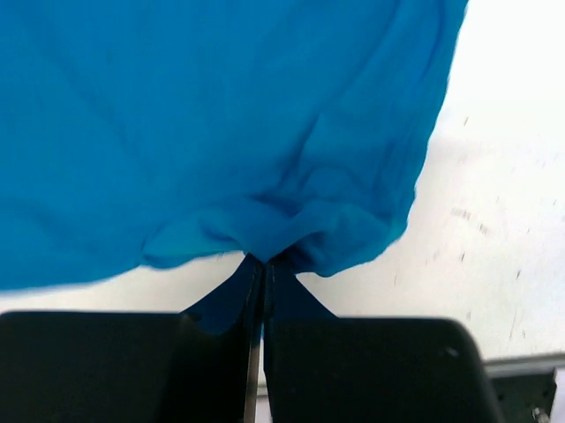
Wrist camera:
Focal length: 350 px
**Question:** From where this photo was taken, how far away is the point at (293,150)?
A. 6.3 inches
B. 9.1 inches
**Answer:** B

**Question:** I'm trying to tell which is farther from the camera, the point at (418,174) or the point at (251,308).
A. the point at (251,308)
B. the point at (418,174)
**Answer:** B

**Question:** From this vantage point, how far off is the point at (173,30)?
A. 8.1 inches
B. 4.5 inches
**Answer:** A

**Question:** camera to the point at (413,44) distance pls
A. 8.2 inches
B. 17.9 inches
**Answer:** A

